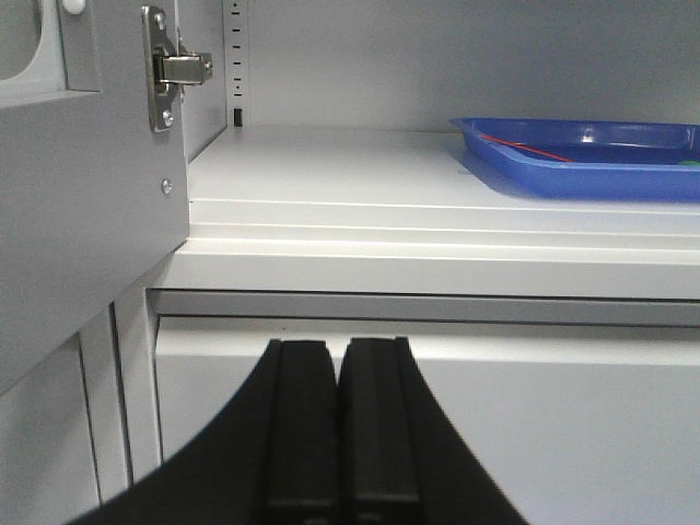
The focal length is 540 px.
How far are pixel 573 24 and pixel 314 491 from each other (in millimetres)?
762

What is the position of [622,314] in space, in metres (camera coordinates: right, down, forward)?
(0.179, 0.048, 0.343)

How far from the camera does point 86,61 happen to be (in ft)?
0.733

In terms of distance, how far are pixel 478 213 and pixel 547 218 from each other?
48 millimetres

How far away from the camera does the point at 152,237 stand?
286 millimetres

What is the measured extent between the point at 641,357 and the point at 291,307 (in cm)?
22.7

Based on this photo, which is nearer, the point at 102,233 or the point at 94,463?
the point at 102,233

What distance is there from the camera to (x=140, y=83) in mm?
260

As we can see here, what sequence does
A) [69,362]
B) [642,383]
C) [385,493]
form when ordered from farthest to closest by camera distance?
[642,383] → [69,362] → [385,493]

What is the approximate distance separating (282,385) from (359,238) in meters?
0.249

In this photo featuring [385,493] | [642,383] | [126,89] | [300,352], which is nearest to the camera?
[385,493]

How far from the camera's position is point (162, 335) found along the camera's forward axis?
34.6 cm

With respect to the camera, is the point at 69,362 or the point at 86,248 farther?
the point at 69,362

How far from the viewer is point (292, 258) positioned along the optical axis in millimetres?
320

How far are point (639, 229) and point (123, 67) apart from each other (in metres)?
0.331

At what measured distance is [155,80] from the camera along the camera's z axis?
0.275 meters

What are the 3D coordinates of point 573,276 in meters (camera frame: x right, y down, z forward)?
(0.142, 0.023, 0.328)

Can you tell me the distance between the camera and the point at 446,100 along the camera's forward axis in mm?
724

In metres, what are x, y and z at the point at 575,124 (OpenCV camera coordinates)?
(0.281, -0.136, 0.645)

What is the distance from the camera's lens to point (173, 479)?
0.070m

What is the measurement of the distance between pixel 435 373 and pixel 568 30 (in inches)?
21.78

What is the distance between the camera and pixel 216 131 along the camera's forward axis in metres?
0.641

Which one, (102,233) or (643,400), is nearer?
(102,233)
